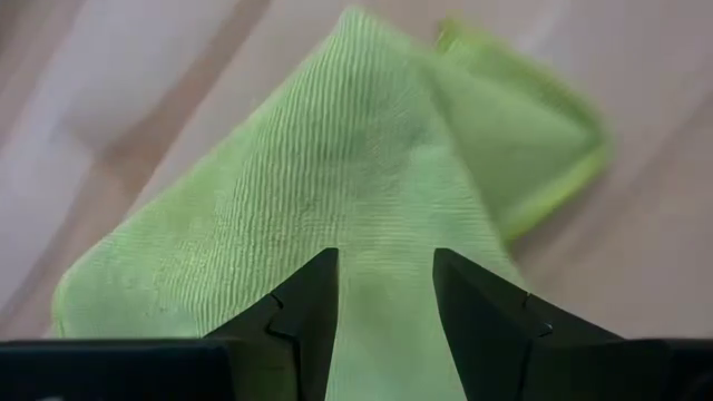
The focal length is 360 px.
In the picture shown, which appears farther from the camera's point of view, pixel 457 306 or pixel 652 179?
pixel 652 179

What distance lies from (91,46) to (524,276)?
7.97 inches

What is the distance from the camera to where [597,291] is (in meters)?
0.152

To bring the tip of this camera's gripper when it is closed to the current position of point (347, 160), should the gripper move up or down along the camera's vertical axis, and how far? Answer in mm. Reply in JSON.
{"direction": "up", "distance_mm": 35}

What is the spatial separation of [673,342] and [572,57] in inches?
5.27

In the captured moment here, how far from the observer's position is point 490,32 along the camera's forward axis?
13.8 cm

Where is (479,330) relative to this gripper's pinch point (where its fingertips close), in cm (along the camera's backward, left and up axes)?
(3.4, -1.5, -0.8)

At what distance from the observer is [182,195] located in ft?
0.490

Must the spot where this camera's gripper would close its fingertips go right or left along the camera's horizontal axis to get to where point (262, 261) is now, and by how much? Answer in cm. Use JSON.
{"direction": "left", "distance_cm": 4.8}

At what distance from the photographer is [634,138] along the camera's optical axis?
14.2 centimetres

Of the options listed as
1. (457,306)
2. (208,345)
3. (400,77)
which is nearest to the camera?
(208,345)

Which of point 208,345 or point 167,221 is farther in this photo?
point 167,221

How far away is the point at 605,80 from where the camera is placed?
139 mm

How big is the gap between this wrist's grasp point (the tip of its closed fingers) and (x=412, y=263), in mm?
32

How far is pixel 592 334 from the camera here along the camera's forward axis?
5.9 cm

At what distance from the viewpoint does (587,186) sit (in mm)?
145

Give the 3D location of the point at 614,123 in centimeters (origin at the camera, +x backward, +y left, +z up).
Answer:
(-14.1, -10.1, 3.2)

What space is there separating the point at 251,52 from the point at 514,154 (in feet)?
0.359

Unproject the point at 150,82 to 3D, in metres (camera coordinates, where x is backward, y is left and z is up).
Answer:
(-0.146, 0.085, 0.049)

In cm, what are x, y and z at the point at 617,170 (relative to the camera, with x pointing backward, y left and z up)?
(-14.4, -10.4, 1.3)

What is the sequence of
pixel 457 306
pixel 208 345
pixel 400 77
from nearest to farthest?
1. pixel 208 345
2. pixel 457 306
3. pixel 400 77

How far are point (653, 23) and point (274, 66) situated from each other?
5.72 inches

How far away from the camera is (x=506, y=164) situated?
13.6cm

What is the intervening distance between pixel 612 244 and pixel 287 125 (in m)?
0.141

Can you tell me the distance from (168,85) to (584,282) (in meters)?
0.192

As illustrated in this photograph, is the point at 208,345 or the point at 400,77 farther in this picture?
the point at 400,77

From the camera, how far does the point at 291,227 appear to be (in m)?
0.141
